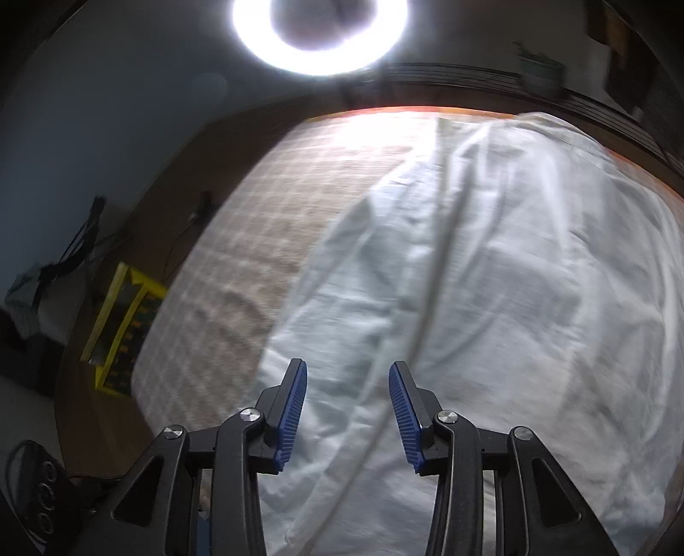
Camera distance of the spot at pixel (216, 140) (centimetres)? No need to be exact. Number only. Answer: 133
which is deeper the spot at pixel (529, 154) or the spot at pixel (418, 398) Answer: spot at pixel (529, 154)
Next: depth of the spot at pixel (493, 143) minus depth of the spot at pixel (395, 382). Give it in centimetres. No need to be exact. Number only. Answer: 14
